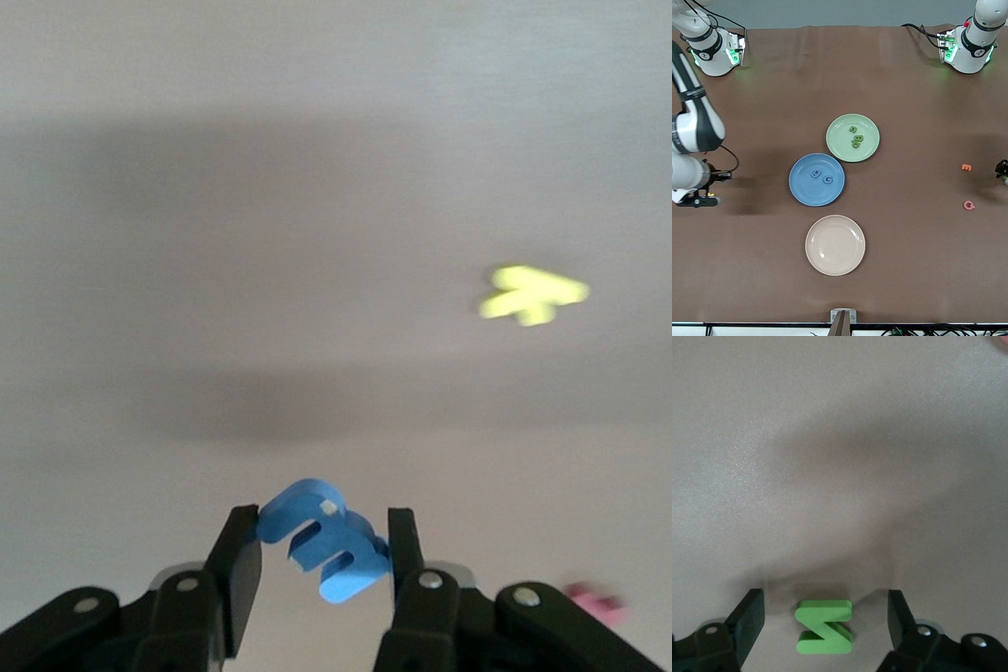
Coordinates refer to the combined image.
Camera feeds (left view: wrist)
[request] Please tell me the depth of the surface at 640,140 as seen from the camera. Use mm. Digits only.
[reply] 197
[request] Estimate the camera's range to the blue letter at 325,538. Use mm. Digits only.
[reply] 153
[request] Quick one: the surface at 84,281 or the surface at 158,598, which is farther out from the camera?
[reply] surface at 84,281
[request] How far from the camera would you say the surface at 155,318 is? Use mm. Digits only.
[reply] 227
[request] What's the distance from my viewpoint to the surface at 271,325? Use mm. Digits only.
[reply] 228
